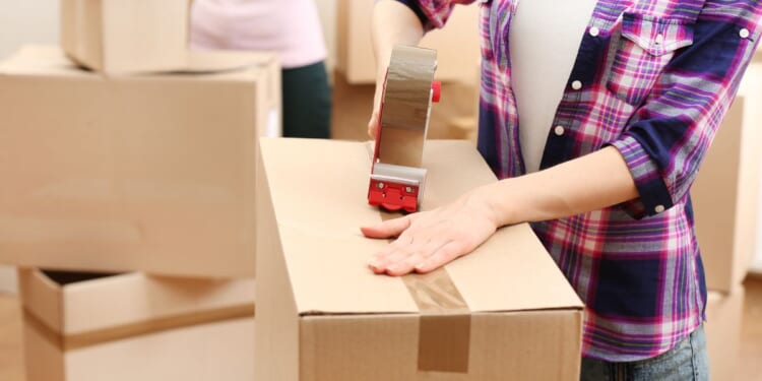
Prompt: Guess how far the surface at (55, 177) is from the lens. I need it in meters. Number only.
Response: 2.54

Prompt: how far away is the dark green trousers from the camera in this shot
I need it in meters. Number only.
Response: 3.01

Prompt: Which sits in front relative to the camera, the shirt cuff at (643, 180) or the surface at (38, 139)?
Response: shirt cuff at (643, 180)

